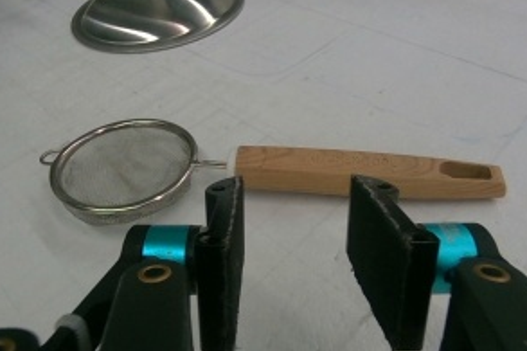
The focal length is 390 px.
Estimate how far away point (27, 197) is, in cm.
20.3
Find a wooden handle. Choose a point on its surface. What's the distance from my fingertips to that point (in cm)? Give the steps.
Where the fingertips would meet: pixel (287, 216), depth ≈ 11.2 cm
Wooden handle: pixel (274, 168), depth ≈ 17.5 cm
Ahead = object depth - fingertip depth = 17.5 - 11.2 = 6.3 cm
Right of the fingertips ≈ -0.1 cm
Down from the fingertips ≈ -1.8 cm
Straight-line distance = √(ahead² + right² + down²) = √(6.3² + (-0.1)² + (-1.8)²) = 6.6 cm
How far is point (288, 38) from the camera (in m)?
0.285
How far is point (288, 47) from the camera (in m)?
0.277
